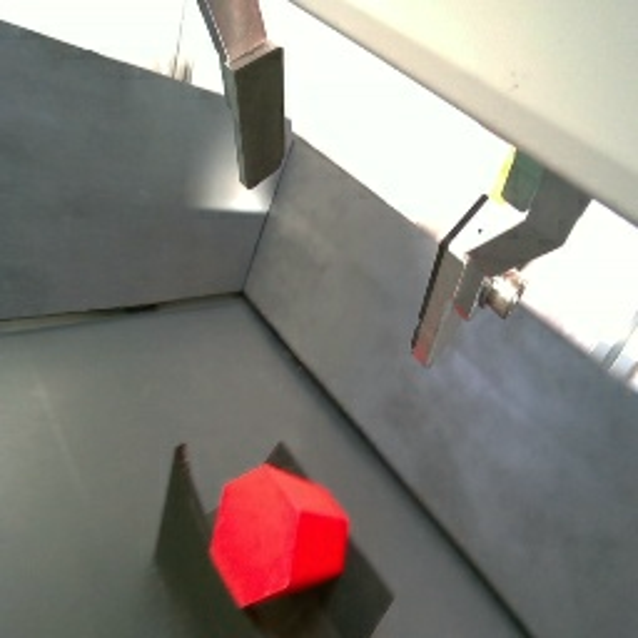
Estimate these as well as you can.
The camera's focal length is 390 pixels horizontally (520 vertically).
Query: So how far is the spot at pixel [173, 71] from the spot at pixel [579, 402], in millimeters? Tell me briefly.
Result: About 960mm.
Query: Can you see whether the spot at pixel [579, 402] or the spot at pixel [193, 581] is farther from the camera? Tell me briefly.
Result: The spot at pixel [579, 402] is the more distant one.
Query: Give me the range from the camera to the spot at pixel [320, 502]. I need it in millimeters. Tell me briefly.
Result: Somewhere near 240mm.
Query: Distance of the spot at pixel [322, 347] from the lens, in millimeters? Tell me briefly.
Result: It's about 458mm away.
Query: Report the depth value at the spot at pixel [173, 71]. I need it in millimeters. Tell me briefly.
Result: Depth: 931mm.
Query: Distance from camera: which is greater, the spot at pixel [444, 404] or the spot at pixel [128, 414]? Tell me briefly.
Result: The spot at pixel [444, 404] is more distant.
